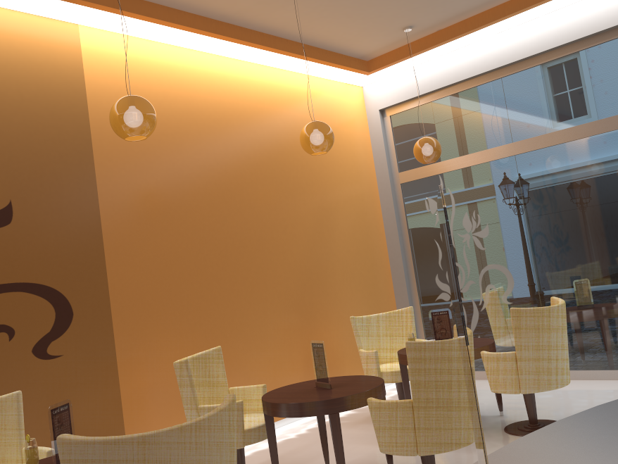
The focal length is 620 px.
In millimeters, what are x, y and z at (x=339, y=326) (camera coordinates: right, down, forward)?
(351, 1081, 7177)

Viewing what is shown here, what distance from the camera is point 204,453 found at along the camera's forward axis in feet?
7.82

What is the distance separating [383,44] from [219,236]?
3003 mm

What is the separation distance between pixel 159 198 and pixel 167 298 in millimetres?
903

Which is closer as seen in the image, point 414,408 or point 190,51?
point 414,408

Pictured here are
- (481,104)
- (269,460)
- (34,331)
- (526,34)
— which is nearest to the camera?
(34,331)

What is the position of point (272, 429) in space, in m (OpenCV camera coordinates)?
(-0.26, 1.36, 4.33)

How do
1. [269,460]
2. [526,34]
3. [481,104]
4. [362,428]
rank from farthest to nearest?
[481,104], [526,34], [362,428], [269,460]

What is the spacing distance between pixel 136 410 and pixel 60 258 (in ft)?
4.56

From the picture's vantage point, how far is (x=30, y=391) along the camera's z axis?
4.54 m

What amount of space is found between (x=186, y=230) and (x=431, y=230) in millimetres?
3308

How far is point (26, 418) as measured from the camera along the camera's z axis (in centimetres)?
449

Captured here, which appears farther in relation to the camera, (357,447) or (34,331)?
(357,447)

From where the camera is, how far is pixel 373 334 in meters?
6.64

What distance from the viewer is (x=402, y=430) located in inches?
144

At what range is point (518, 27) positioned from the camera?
6.84 meters

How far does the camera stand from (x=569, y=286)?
263 inches

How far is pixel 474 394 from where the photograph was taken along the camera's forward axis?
49 cm

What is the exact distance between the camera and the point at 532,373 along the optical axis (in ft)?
15.8

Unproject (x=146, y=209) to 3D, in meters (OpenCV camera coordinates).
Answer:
(-1.44, -0.20, 5.51)

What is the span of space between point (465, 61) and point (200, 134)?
3288 millimetres

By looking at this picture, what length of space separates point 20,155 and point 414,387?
3373 millimetres

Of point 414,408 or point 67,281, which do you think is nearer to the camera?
point 414,408
